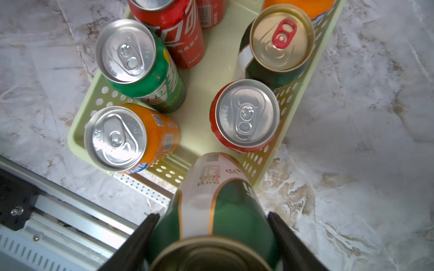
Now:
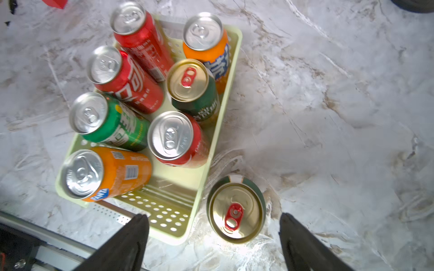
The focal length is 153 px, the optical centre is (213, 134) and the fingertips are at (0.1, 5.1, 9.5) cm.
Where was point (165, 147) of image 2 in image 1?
[238, 128]
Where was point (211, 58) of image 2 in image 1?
[313, 12]
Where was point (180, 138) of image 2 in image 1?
[259, 122]
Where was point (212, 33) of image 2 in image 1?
out of view
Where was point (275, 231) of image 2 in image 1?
[303, 226]
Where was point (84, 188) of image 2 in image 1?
[118, 158]
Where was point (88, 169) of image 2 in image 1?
[123, 134]
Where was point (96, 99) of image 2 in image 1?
[137, 34]
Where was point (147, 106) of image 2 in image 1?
[185, 59]
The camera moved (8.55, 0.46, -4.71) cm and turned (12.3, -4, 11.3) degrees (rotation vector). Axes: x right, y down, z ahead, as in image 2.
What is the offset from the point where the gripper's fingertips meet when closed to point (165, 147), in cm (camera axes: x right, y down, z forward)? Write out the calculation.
In image 1: (238, 128)
Lens distortion: small
With the camera's turn undone = (238, 128) rotated by (-12.3, 4, -11.3) degrees = (251, 155)
Disparity in x = 251 - 165 = 86 px
Pixels from centre = 251 - 213 = 38 px
Depth = (focal length * move right - pixels from centre * move ahead) / disparity = (153 * 8.55 - 38 * (-4.71)) / 86 = (1308.15 - (-178.98)) / 86 = 1487.13 / 86 = 17.3 cm
Right of the camera: about -5.5 cm
Down from the camera: about 1.3 cm
From the fingertips = (right, down, depth) - fingertips = (-5.5, 1.3, 17.3) - (0.1, 5.1, 9.5) = (-5.6, -3.8, 7.8) cm
Between the fingers? no
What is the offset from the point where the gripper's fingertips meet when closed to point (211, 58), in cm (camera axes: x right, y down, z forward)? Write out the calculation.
In image 1: (313, 12)
Lens distortion: small
With the camera's turn undone = (313, 12) rotated by (-12.3, 4, -11.3) degrees = (292, 39)
Disparity in x = 292 - 211 = 81 px
Pixels from centre = 292 - 213 = 79 px
Depth = (focal length * move right - pixels from centre * move ahead) / disparity = (153 * 8.55 - 79 * (-4.71)) / 81 = (1308.15 - (-372.09)) / 81 = 1680.24 / 81 = 20.7 cm
Right of the camera: about -0.3 cm
Down from the camera: about -9.7 cm
From the fingertips = (right, down, depth) - fingertips = (-0.3, -9.7, 20.7) - (0.1, 5.1, 9.5) = (-0.4, -14.8, 11.2) cm
Between the fingers? no
